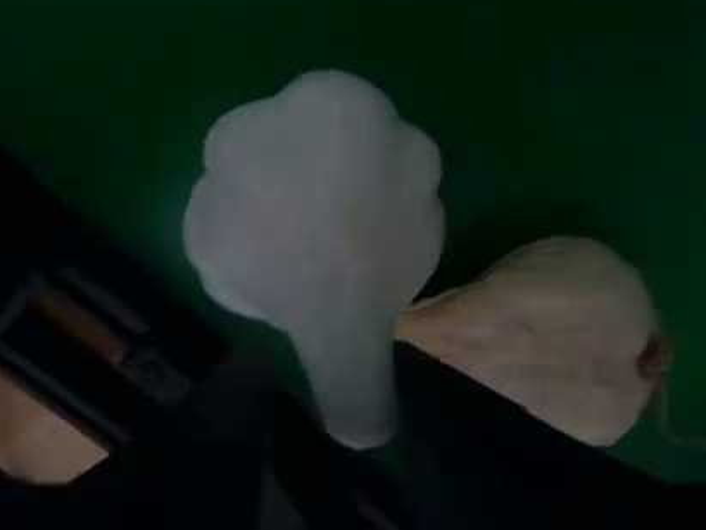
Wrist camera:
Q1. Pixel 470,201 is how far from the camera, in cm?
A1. 15.6 centimetres

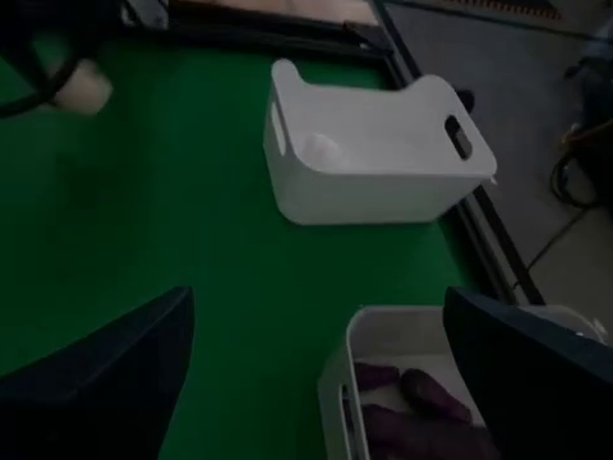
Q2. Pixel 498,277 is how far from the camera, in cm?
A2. 39.4 centimetres

